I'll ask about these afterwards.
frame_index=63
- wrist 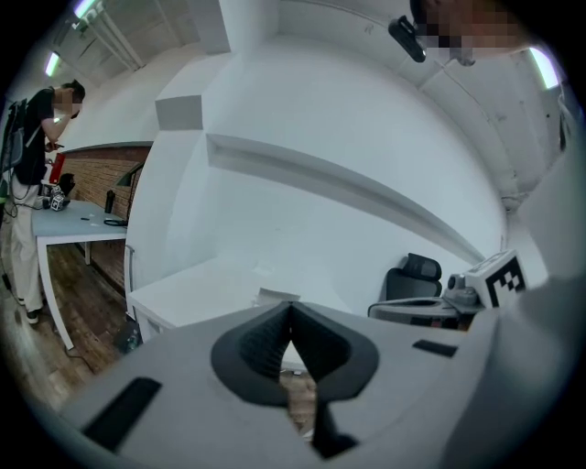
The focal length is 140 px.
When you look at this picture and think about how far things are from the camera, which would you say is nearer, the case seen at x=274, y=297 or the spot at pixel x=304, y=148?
Of the two, the case seen at x=274, y=297 and the spot at pixel x=304, y=148, the one nearest the camera is the case seen at x=274, y=297.
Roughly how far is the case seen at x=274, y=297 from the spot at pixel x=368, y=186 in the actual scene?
The vector from the case seen at x=274, y=297 to the spot at pixel x=368, y=186 has a length of 87.2 cm.
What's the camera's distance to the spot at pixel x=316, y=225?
Seen from the camera, the spot at pixel x=316, y=225 lies at a depth of 86.4 cm.
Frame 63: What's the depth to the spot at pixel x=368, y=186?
The range from the camera to the spot at pixel x=368, y=186 is 83.1 cm.
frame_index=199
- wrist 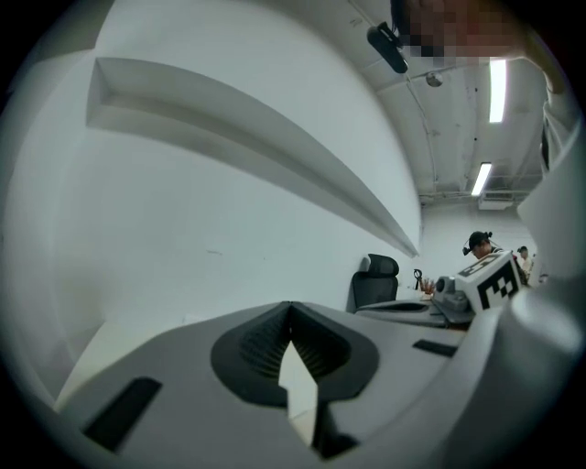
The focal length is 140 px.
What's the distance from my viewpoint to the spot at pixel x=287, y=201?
The spot at pixel x=287, y=201 has a depth from the camera of 55.8 cm.
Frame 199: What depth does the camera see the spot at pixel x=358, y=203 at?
The spot at pixel x=358, y=203 has a depth from the camera of 92.7 cm.
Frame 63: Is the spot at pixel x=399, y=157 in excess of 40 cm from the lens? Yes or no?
Yes.
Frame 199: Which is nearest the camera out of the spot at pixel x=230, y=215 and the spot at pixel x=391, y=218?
Weighing the spot at pixel x=230, y=215 against the spot at pixel x=391, y=218 for camera distance, the nearer is the spot at pixel x=230, y=215.
